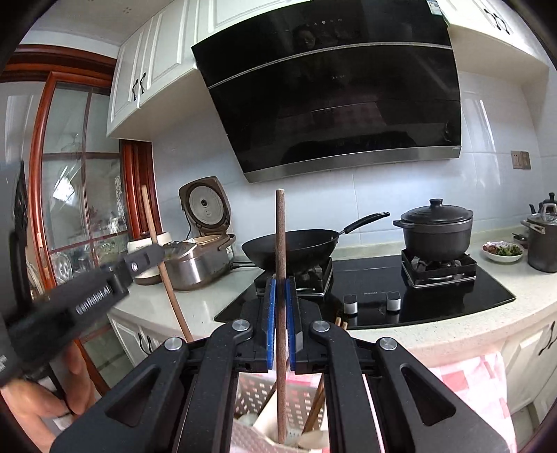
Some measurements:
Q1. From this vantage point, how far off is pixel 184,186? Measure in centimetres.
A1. 94.2 cm.

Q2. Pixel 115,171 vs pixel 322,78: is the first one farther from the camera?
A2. yes

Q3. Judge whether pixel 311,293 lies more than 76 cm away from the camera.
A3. no

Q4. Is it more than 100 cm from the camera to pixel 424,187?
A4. no

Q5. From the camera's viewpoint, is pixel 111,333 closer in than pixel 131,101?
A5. no

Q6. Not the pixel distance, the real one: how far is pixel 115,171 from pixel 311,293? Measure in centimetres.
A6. About 136.6 cm.

